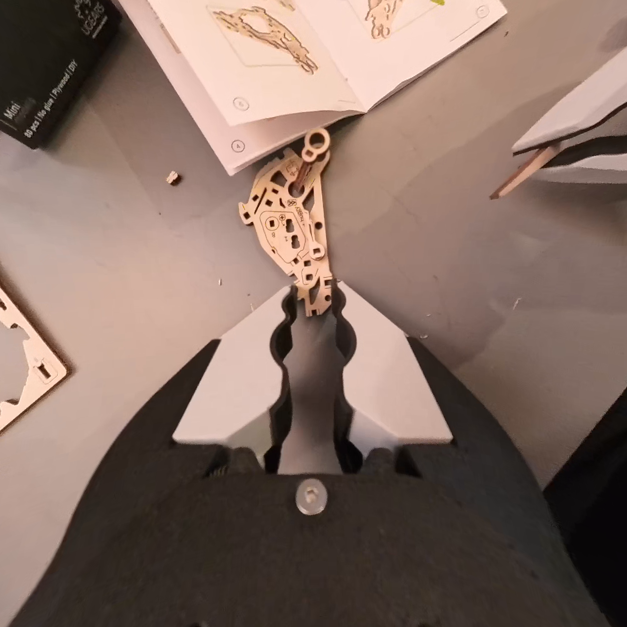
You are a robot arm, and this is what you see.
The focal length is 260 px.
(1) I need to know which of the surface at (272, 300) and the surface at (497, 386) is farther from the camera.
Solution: the surface at (497, 386)
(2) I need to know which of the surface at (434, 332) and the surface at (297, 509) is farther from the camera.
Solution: the surface at (434, 332)
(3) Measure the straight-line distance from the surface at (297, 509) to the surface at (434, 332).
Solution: 128 millimeters
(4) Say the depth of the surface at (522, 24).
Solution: 144 millimeters
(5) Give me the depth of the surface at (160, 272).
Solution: 160 millimeters
